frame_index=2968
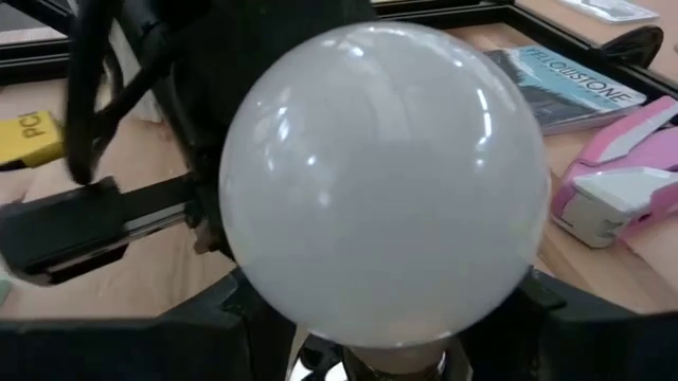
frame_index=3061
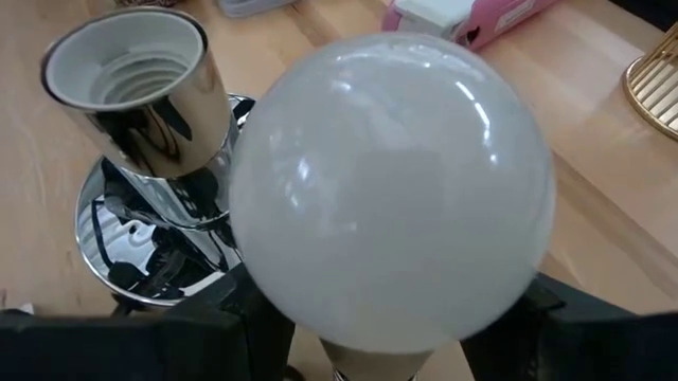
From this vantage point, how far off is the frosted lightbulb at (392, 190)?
2.1 in
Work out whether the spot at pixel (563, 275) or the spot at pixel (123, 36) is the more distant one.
the spot at pixel (563, 275)
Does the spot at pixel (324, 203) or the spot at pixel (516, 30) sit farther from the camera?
the spot at pixel (516, 30)
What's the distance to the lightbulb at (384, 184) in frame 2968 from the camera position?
2.0 in
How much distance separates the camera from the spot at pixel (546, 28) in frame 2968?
15.9 in
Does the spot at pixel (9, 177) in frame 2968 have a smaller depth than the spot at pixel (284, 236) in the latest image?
no
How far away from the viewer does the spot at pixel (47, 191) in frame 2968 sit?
10.0 in
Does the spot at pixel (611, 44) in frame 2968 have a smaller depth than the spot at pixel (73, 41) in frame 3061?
no
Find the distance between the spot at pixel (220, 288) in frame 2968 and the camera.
2.7 in
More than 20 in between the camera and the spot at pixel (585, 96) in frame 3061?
no
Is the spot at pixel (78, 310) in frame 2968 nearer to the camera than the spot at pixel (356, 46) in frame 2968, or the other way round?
the spot at pixel (356, 46) in frame 2968
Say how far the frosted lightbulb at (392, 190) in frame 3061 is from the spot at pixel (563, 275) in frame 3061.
4.6 in
